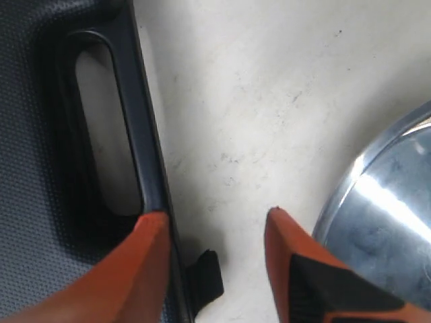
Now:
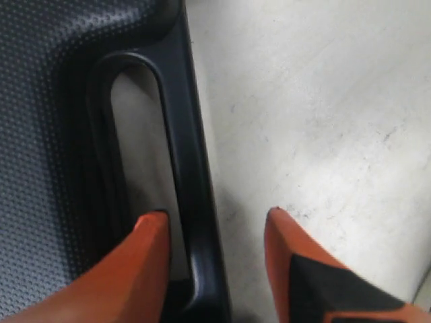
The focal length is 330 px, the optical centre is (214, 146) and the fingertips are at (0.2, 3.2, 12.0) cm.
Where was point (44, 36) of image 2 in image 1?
[24, 16]
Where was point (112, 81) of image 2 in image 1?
[74, 55]
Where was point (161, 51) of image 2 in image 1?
[113, 30]
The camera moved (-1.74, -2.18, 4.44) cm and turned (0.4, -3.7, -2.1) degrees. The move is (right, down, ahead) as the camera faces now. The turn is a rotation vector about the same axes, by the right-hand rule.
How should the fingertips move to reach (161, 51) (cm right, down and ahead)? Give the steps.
In image 1: (113, 30)
Lens distortion: small, but there's too little parallax to triangulate reliably
Estimated depth ≈ 11.5 cm
Right of the camera = (x − centre x) × depth ÷ focal length = (161 − 214) × 11.5 ÷ 330 = -1.8 cm
Down from the camera = (y − centre y) × depth ÷ focal length = (51 − 146) × 11.5 ÷ 330 = -3.3 cm
From the fingertips = (right, down, depth) − fingertips = (-1.8, -3.3, 11.5) − (0.2, 3.2, 12.0) = (-2.0, -6.5, -0.5) cm
Between the fingers? no
